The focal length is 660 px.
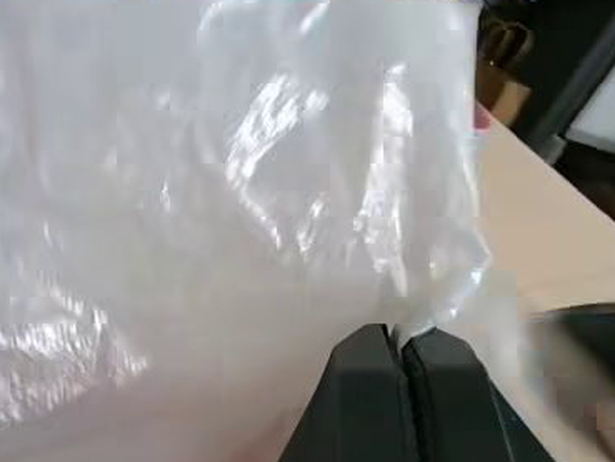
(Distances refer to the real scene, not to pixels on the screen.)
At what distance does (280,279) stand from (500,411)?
1.69 inches

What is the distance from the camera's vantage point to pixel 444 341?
0.084 meters

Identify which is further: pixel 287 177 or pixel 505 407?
pixel 287 177

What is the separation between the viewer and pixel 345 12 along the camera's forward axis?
109 millimetres

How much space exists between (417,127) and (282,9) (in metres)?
0.028

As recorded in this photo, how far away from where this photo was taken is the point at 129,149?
0.101 m

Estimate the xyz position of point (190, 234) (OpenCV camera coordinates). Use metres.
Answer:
(-0.018, 0.001, 0.103)

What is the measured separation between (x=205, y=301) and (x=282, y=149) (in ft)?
0.088

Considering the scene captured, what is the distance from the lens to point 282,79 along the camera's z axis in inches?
4.20

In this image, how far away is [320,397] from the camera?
2.85 inches

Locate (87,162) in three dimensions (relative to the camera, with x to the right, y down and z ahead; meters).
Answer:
(-0.032, -0.010, 0.099)

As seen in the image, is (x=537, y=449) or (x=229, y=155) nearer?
(x=537, y=449)

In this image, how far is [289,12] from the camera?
107 mm

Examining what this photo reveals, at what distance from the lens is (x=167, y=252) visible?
10.2 cm

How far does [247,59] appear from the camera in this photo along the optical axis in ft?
0.347

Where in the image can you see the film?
(99,231)

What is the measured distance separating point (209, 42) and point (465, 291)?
0.054m
